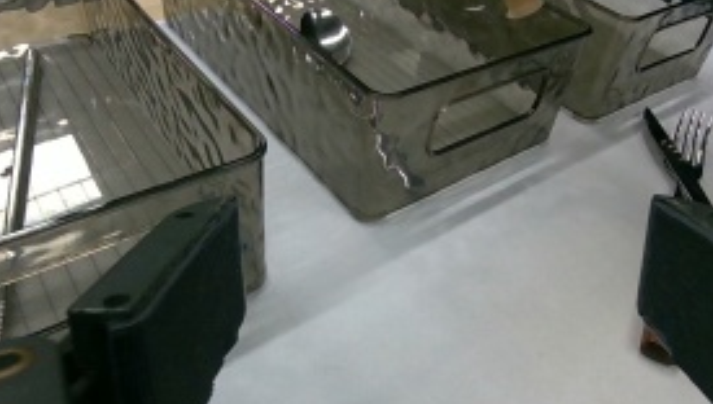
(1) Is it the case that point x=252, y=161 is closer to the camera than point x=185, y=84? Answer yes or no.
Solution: Yes
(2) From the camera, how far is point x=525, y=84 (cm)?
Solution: 29.7
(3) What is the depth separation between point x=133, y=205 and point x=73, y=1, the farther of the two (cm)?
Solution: 19.7
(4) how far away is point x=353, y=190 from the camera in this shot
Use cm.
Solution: 27.6
